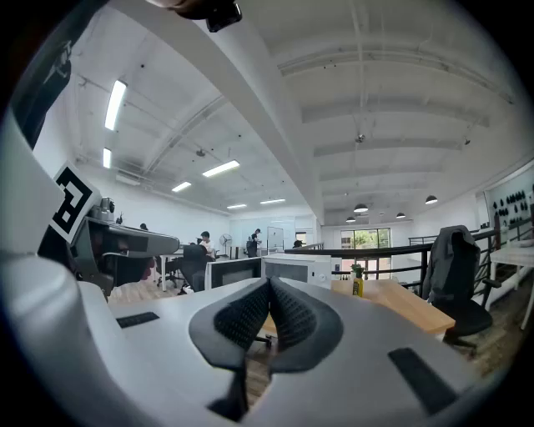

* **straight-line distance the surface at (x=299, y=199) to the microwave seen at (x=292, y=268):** 8.17 metres
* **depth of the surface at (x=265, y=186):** 7.93 metres
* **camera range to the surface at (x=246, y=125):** 3.45 metres
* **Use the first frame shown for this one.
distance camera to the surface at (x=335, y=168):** 5.40 metres
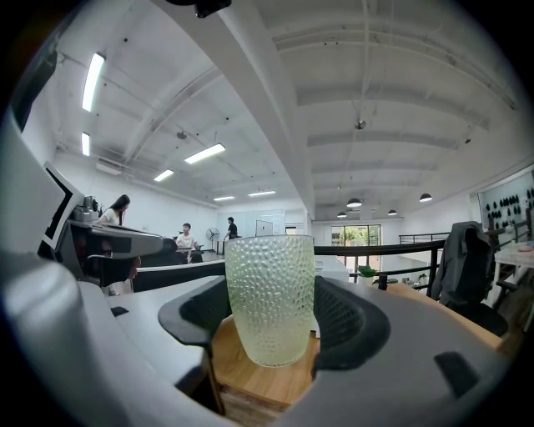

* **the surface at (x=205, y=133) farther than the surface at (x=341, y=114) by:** 0.91 metres
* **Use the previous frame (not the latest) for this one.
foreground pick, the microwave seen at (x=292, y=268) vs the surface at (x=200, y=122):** The microwave seen at (x=292, y=268)
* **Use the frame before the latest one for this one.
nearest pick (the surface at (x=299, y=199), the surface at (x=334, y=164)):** The surface at (x=334, y=164)
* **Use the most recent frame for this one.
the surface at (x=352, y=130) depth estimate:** 3.37 metres
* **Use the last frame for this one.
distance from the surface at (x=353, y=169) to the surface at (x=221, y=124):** 5.93 metres
